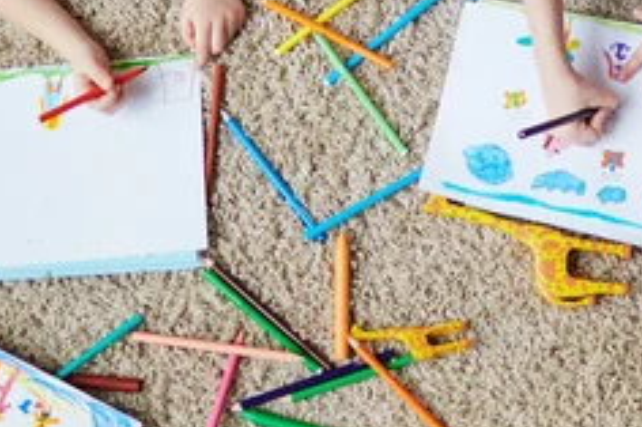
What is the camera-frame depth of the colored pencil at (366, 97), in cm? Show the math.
Edge pixels: (317, 37), (405, 155)
Actual span across the line of sight: about 11.9 cm
Span in pixels = sqrt((405 - 317)^2 + (155 - 37)^2) = 147 px
Focal length: about 1250 px
Depth = focal length * actual span / span in pixels = 1250 * 11.9 / 147 = 101.2 cm
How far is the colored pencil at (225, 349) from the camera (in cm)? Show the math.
Edge pixels: (130, 335), (302, 358)
Actual span across the line of sight: about 13.7 cm
Span in pixels = sqrt((302 - 130)^2 + (358 - 335)^2) = 174 px
Depth = focal length * actual span / span in pixels = 1250 * 13.7 / 174 = 98.4 cm
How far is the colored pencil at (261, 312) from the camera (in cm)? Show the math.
Edge pixels: (202, 267), (321, 369)
Actual span across the line of sight: about 12.4 cm
Span in pixels = sqrt((321 - 202)^2 + (369 - 267)^2) = 157 px
Depth = focal length * actual span / span in pixels = 1250 * 12.4 / 157 = 98.7 cm
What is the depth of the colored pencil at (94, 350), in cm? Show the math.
Edge pixels: (58, 377), (143, 316)
Actual span across the line of sight: about 8.4 cm
Span in pixels = sqrt((143 - 58)^2 + (377 - 316)^2) = 105 px
Depth = focal length * actual span / span in pixels = 1250 * 8.4 / 105 = 100.0 cm
